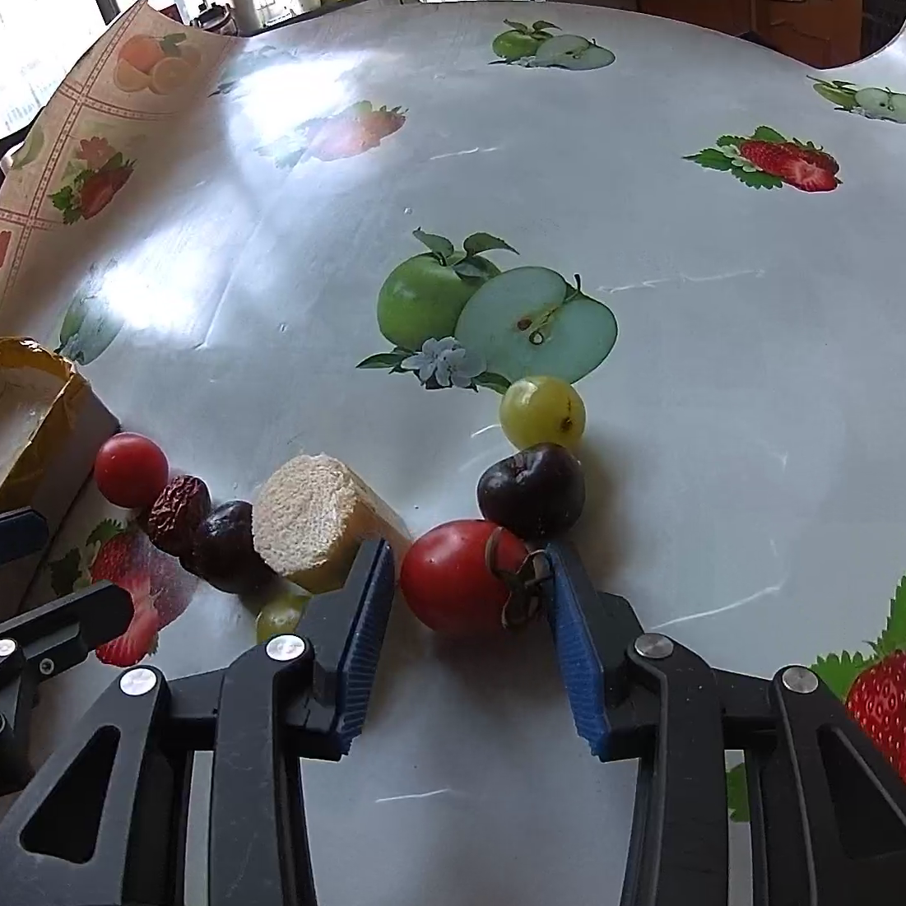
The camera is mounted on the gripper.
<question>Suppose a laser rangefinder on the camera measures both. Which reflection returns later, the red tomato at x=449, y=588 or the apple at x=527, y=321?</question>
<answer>the apple</answer>
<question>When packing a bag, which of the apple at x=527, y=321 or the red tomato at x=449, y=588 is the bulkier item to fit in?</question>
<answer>the apple</answer>
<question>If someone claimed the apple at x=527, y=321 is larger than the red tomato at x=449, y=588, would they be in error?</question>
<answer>no</answer>
